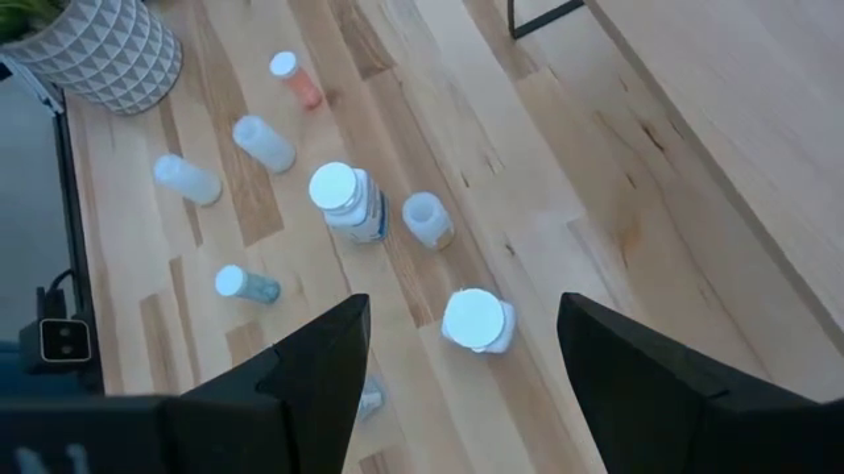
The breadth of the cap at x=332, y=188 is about 4 centimetres.
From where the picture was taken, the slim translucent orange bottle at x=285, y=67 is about 41 centimetres away.
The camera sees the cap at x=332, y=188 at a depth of 33 centimetres.
